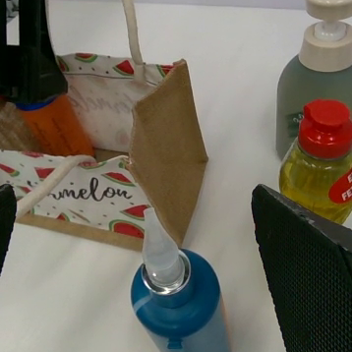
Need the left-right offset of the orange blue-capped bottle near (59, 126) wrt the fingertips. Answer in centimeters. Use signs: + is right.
-9
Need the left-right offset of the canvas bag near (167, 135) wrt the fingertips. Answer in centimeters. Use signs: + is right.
+3
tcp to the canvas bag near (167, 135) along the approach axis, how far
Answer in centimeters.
17
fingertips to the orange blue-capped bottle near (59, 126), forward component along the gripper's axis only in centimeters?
21
